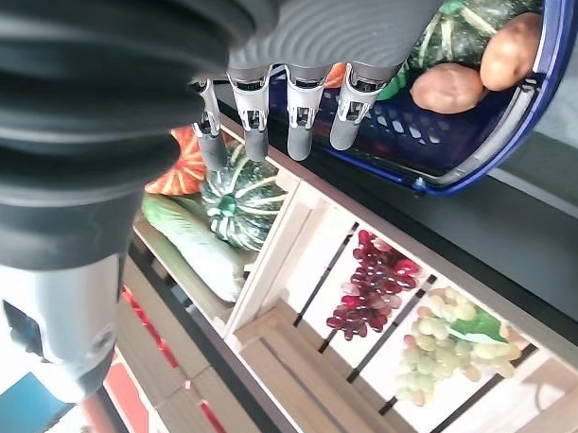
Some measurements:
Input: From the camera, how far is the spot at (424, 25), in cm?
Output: 8 centimeters.
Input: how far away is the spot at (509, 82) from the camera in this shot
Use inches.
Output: 16 inches.
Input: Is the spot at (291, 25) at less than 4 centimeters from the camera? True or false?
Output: False.
